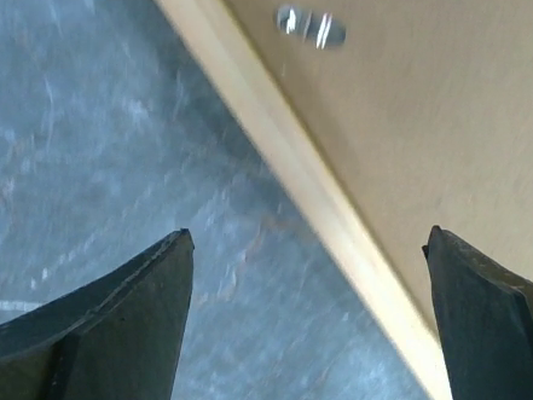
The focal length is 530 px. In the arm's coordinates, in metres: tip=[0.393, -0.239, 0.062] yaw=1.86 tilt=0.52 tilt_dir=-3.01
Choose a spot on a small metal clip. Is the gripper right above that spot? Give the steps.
Small metal clip: at (307, 24)
Going straight down, the gripper lands at: (301, 189)
Offset right in the picture ~ 0.004 m
Offset up in the picture ~ 0.056 m
Picture right, in the arm's axes = (cos(yaw), sin(yaw)) = (cos(1.86), sin(1.86)) = (-0.285, 0.958)
Picture up, in the arm's axes = (-sin(yaw), cos(yaw)) = (-0.958, -0.285)
Move = offset right * picture right + offset up * picture up = 0.004 * (-0.285, 0.958) + 0.056 * (-0.958, -0.285) = (-0.055, -0.012) m
New position = tip + move = (0.393, -0.239) + (-0.055, -0.012) = (0.338, -0.251) m
Length of the move = sqrt((-0.055)**2 + (-0.012)**2) = 0.056 m
Lined up (within 0.02 m)? 0.056 >= 0.02, so no
